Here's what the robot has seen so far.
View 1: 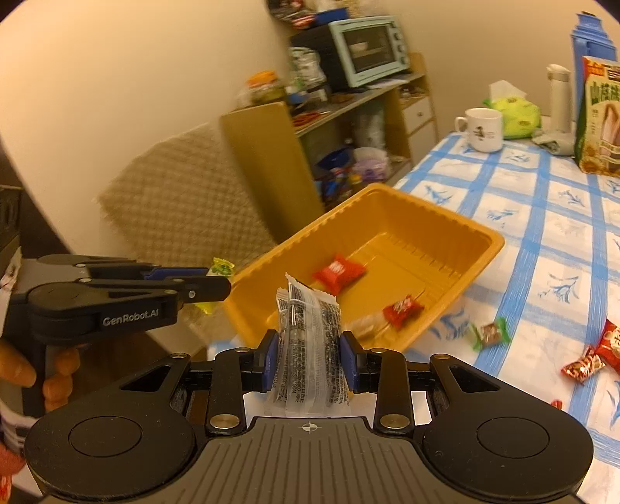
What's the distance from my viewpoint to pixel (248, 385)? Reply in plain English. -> Seen from the camera, pixel (248, 385) lies at a depth of 8.9 centimeters.
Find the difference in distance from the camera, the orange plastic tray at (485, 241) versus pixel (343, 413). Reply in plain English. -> Depth-wise, the orange plastic tray at (485, 241) exceeds pixel (343, 413) by 15.1 centimeters.
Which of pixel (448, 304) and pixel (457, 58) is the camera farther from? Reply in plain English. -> Between pixel (448, 304) and pixel (457, 58), the more distant from the lens is pixel (457, 58).
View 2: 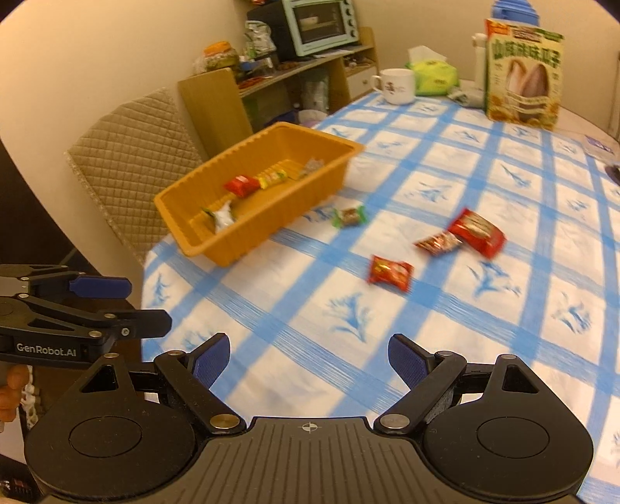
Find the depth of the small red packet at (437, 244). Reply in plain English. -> Relative to the camera, the small red packet at (437, 244) sits at a depth of 30.0 centimeters.
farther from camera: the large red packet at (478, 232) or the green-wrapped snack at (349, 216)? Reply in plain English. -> Between the large red packet at (478, 232) and the green-wrapped snack at (349, 216), the object deeper in the scene is the green-wrapped snack.
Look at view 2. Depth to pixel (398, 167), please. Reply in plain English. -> The z-distance from the camera to pixel (398, 167) is 43.2 centimeters.
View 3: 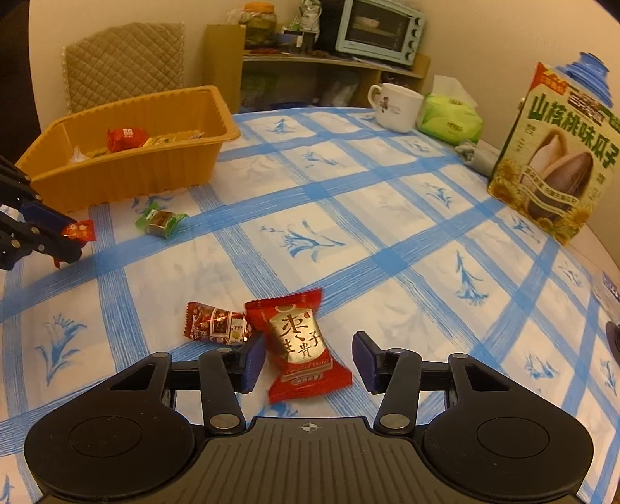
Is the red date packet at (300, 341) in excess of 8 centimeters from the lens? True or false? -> true
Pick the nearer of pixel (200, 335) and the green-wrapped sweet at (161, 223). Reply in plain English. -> Comparing pixel (200, 335) with the green-wrapped sweet at (161, 223), the nearer to the camera is pixel (200, 335).
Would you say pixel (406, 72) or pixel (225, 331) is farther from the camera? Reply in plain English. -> Ranking pixel (406, 72) and pixel (225, 331) by depth, the farther comes out as pixel (406, 72).
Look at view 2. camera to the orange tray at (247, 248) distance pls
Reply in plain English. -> The orange tray at (247, 248) appears at a camera distance of 36.9 centimeters.
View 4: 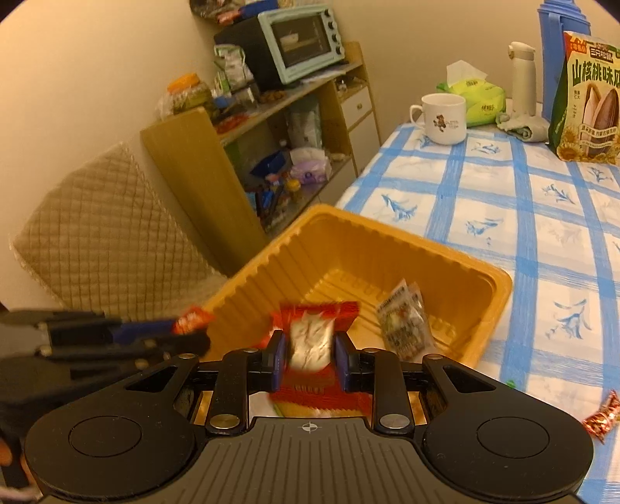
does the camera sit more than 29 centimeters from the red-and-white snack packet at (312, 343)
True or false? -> false
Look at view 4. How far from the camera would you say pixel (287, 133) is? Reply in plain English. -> The depth of pixel (287, 133) is 117.9 centimeters.
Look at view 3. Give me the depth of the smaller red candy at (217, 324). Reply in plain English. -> The smaller red candy at (217, 324) appears at a camera distance of 17.3 centimeters.
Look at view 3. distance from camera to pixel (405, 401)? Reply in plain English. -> From the lens, pixel (405, 401) is about 6.5 centimeters away.
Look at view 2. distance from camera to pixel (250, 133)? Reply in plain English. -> Along the camera's viewing axis, pixel (250, 133) is 92.7 centimeters out.
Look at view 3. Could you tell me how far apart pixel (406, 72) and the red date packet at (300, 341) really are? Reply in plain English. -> The distance from pixel (406, 72) to the red date packet at (300, 341) is 132.2 centimeters.
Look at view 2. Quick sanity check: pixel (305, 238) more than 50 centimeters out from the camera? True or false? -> false
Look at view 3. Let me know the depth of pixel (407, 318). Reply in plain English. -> The range from the camera to pixel (407, 318) is 21.6 centimeters.
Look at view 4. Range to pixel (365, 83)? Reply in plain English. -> The z-distance from the camera to pixel (365, 83) is 112.5 centimeters.
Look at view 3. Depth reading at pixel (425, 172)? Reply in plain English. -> From the lens, pixel (425, 172) is about 39.7 centimeters away.
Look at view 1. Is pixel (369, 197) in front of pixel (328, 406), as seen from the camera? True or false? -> false
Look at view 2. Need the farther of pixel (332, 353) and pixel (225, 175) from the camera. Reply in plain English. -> Between pixel (332, 353) and pixel (225, 175), the one lying at greater depth is pixel (225, 175).
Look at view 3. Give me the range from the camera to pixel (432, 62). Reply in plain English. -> The range from the camera to pixel (432, 62) is 100.1 centimeters.
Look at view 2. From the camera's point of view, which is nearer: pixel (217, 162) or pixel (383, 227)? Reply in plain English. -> Checking pixel (217, 162) against pixel (383, 227), the one with less depth is pixel (383, 227).
